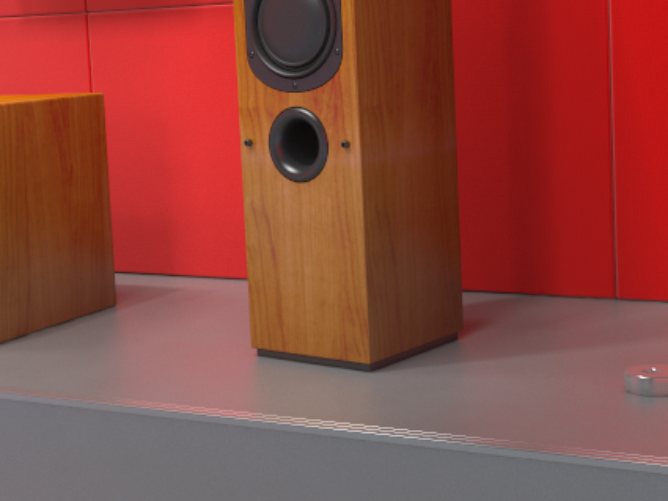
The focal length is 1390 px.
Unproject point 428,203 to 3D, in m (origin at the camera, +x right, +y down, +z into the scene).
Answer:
(0.13, -0.07, 1.91)

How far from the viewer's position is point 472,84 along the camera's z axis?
2274 mm

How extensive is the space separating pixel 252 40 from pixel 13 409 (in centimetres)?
58

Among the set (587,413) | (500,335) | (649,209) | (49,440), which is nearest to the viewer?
(587,413)

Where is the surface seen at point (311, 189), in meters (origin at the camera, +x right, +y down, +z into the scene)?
(-0.03, -0.08, 1.83)

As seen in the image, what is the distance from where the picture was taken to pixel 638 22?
214 centimetres

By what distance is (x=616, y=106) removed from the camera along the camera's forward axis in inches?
85.5

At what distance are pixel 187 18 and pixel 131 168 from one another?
313 millimetres

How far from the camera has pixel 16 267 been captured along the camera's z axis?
6.93 feet

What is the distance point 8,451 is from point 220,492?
0.32m

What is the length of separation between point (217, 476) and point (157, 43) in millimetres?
1109

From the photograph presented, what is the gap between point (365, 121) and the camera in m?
1.78

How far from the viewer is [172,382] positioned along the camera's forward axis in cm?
182

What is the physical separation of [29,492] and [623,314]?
908 millimetres

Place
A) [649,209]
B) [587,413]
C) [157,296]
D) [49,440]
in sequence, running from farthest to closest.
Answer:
1. [157,296]
2. [649,209]
3. [49,440]
4. [587,413]

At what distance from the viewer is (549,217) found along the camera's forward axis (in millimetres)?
2252

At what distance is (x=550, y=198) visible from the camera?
7.37ft

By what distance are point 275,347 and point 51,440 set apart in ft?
1.09

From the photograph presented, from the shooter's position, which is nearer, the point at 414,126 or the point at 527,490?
the point at 527,490

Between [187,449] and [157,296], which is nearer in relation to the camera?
[187,449]

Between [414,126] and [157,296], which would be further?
[157,296]

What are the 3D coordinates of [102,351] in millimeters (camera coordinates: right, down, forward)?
(-334, 145, 2014)

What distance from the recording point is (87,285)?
2271 millimetres
